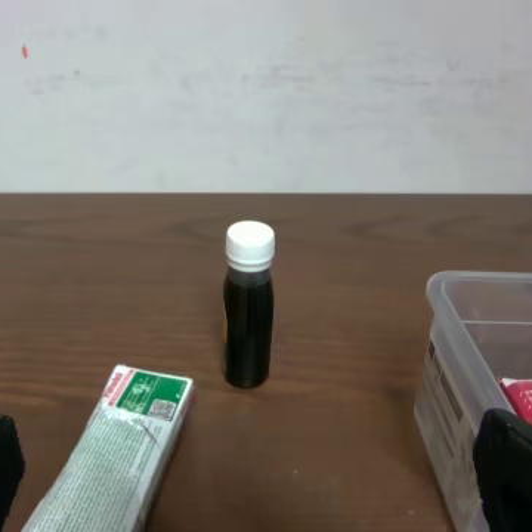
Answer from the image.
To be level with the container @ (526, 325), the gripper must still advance 17.8 centimeters.
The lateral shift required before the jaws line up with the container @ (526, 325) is 17.9 centimeters to the right.
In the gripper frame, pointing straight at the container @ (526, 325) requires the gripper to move down.
